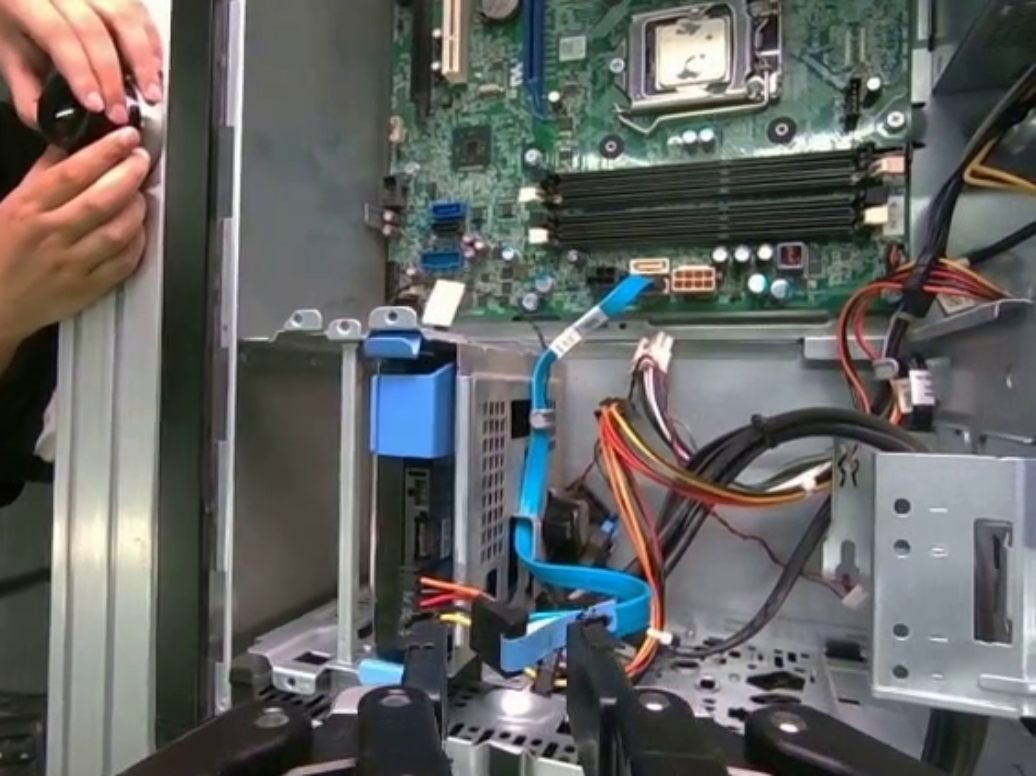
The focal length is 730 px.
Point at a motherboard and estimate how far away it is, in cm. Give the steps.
Position in the image: (672, 101)
Edges: (391, 121), (908, 121)
Span in the image = 908 - 391 = 517 px
Physical span: about 24.4 cm
Distance from the camera = focal length * physical span / span in the image = 730 * 24.4 / 517 = 34.5 cm
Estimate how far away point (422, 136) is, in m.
0.39
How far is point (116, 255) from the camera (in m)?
0.47
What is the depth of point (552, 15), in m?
0.36
